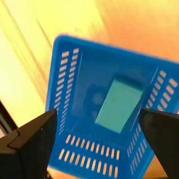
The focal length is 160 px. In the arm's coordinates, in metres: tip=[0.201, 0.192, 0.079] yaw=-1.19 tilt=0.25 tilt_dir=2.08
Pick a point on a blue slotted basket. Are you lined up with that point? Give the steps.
Blue slotted basket: pixel (71, 100)
Where the gripper would land: (112, 80)
Gap right in the picture ≈ -0.051 m
Gap up in the picture ≈ -0.036 m
Picture right, in the arm's axes = (cos(yaw), sin(yaw)) = (cos(-1.19), sin(-1.19)) = (0.372, -0.928)
Picture up, in the arm's axes = (-sin(yaw), cos(yaw)) = (0.928, 0.372)
Move = gap right * picture right + gap up * picture up = -0.051 * (0.372, -0.928) + (-0.036) * (0.928, 0.372) = (-0.052, 0.034) m
New position = tip + move = (0.201, 0.192) + (-0.052, 0.034) = (0.149, 0.226) m
Distance to move = sqrt((-0.052)^2 + 0.034^2) = 0.062 m
Lined up (within 0.02 m)? 0.062 >= 0.02, so no
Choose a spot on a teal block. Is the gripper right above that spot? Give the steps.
Teal block: pixel (118, 105)
Where the gripper would land: (112, 80)
Gap right in the picture ≈ 0.009 m
Gap up in the picture ≈ -0.028 m
Picture right, in the arm's axes = (cos(yaw), sin(yaw)) = (cos(-1.19), sin(-1.19)) = (0.372, -0.928)
Picture up, in the arm's axes = (-sin(yaw), cos(yaw)) = (0.928, 0.372)
Move = gap right * picture right + gap up * picture up = 0.009 * (0.372, -0.928) + (-0.028) * (0.928, 0.372) = (-0.023, -0.019) m
New position = tip + move = (0.201, 0.192) + (-0.023, -0.019) = (0.178, 0.173) m
Distance to move = sqrt((-0.023)^2 + (-0.019)^2) = 0.030 m
Lined up (within 0.02 m)? 0.030 >= 0.02, so no
